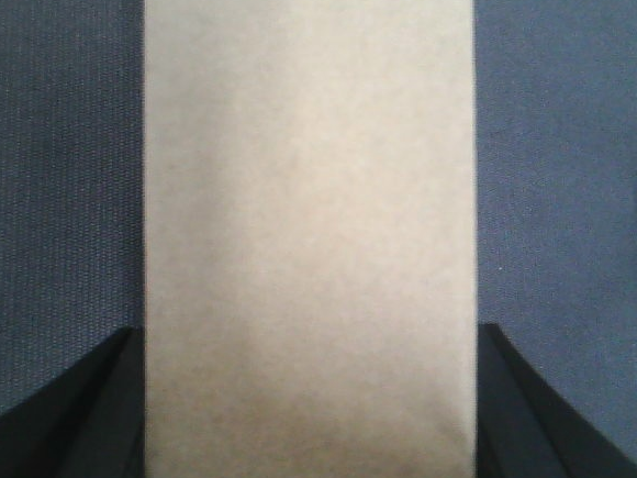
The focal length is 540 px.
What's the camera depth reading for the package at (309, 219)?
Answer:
0.083m.
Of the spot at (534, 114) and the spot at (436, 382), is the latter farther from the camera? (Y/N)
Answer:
N.
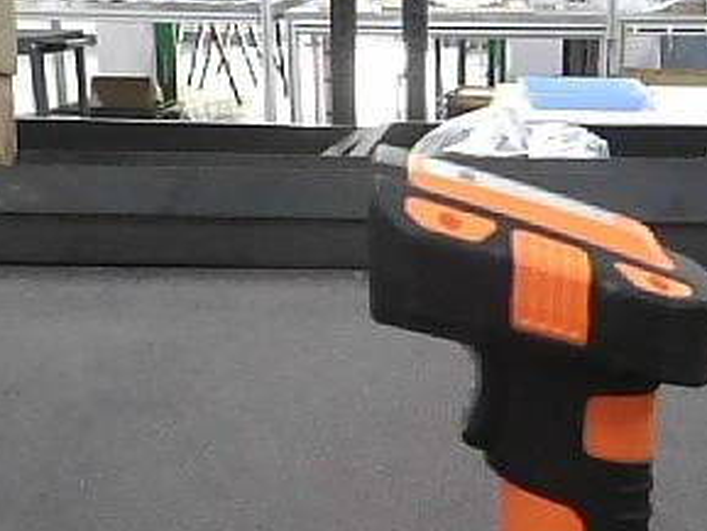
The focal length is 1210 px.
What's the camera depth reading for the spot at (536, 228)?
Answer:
0.308m.
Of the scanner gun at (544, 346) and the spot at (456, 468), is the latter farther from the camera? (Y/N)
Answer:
Y.
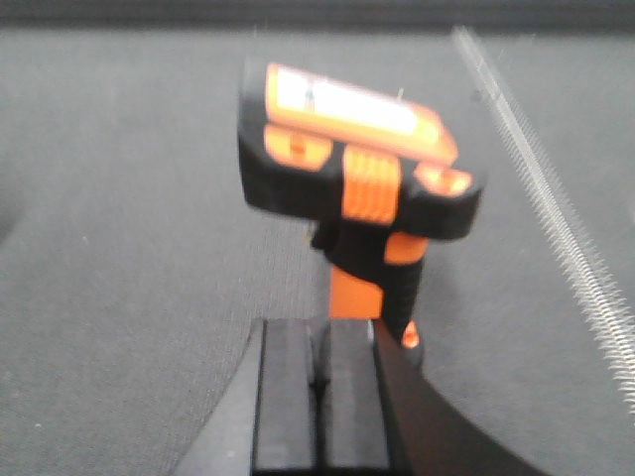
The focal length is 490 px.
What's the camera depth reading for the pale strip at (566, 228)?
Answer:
0.399m.
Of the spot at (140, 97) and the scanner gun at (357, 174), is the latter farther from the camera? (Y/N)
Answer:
N.
